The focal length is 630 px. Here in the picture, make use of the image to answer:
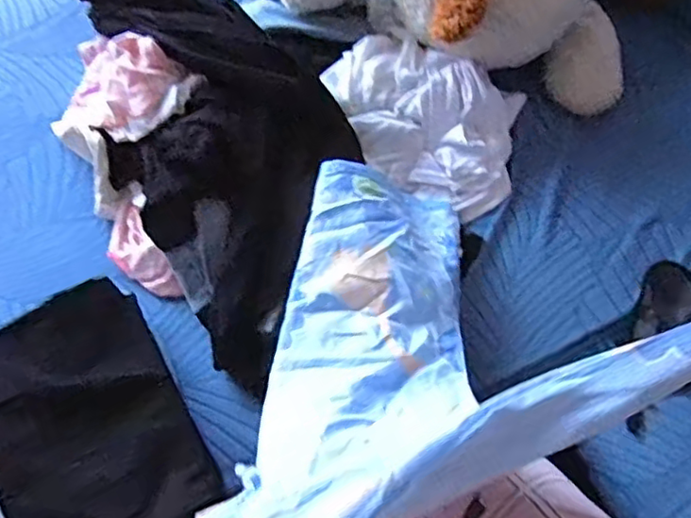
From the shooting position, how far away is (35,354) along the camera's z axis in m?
0.668

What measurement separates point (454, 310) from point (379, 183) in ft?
0.579

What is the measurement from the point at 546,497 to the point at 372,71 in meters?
0.552

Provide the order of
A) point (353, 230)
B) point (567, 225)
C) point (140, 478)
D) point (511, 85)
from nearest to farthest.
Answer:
point (140, 478) < point (353, 230) < point (567, 225) < point (511, 85)

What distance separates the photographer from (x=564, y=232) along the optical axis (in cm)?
79.1

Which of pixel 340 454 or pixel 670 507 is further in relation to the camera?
pixel 670 507

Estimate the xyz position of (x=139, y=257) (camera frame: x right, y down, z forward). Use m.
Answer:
(-0.259, -0.005, 0.825)

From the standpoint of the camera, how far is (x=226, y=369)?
737mm

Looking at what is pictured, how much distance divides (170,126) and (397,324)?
38.0 cm

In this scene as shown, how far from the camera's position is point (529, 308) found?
75.1 centimetres

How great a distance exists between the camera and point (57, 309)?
671 mm

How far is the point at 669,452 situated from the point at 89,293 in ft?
2.138

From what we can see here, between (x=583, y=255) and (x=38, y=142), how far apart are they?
77.8cm

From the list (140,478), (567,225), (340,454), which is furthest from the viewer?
(567,225)

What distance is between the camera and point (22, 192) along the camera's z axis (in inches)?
35.82

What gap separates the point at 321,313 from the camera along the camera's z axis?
0.664 metres

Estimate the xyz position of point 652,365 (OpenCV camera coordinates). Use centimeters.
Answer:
(20.3, 7.0, 40.4)

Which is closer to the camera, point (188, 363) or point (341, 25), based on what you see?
point (188, 363)

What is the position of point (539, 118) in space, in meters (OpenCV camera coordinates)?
(0.283, -0.206, 0.882)

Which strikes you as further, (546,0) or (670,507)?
(546,0)

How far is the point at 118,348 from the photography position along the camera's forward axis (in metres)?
0.683

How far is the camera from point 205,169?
2.583 ft

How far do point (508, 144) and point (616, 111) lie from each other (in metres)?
0.201
